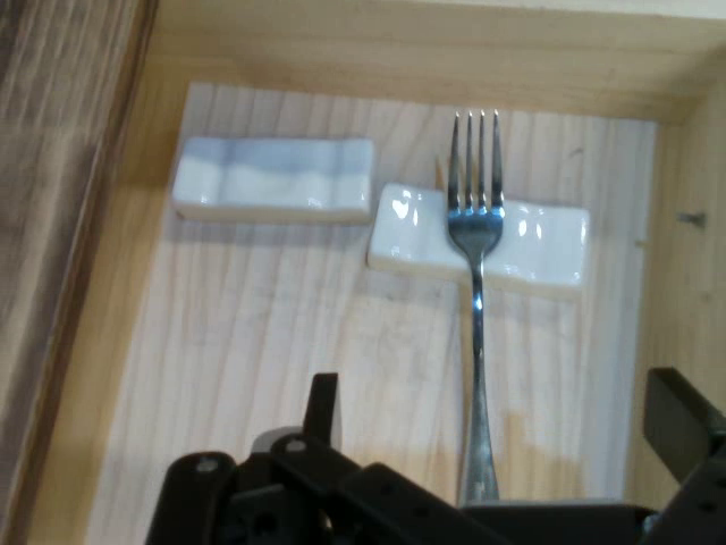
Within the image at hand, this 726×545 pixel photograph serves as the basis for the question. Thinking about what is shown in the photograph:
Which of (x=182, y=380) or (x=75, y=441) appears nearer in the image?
(x=75, y=441)

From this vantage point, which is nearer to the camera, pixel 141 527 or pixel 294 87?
pixel 141 527

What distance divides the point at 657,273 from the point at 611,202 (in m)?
0.044

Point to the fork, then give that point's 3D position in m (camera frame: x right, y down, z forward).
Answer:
(474,294), at (0.054, 0.011, 0.334)

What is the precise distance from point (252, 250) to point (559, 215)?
0.161 m

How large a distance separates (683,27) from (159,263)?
0.280 metres

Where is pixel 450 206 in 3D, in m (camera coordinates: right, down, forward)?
(0.043, -0.033, 0.339)

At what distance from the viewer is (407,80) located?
1.190 feet

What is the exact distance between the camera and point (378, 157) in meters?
0.373

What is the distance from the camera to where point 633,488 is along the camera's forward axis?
1.043ft

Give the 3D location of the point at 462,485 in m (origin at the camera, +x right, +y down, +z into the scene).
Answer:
(0.047, 0.103, 0.331)

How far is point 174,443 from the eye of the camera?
13.99 inches

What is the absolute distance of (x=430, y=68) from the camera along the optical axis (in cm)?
35.0

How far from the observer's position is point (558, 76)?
0.341m

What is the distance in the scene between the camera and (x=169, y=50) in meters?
0.371

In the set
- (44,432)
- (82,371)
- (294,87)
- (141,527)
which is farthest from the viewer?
(294,87)

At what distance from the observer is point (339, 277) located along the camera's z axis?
0.361 metres
